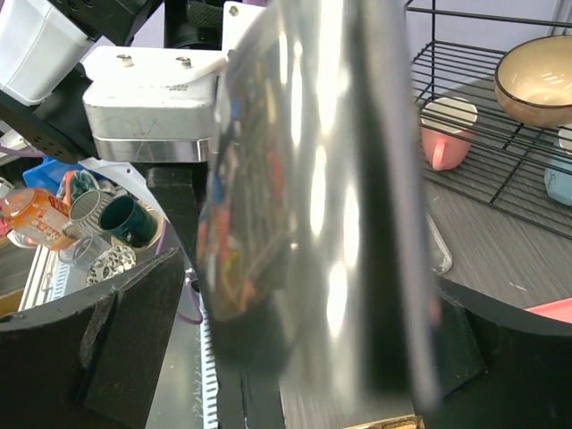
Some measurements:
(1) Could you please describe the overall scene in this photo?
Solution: A blurry, shiny metallic object fills the middle of the view, close to the camera, with dark gripper fingers at the lower edges and part of a robot arm behind it. On the right, a black wire rack holds some dishes above a grey surface. On the left there is a cluster of cups, glasses and an orange can.
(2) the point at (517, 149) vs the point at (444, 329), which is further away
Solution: point at (517, 149)
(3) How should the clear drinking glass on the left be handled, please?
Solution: Grip it gently and avoid knocking it against the nearby cups, as it could break.
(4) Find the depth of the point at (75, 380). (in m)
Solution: 0.073
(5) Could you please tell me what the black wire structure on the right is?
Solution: A wire rack
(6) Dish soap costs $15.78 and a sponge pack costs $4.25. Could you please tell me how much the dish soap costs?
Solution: $15.78
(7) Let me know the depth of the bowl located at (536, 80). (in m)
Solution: 0.456
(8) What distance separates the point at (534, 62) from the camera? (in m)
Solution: 0.455
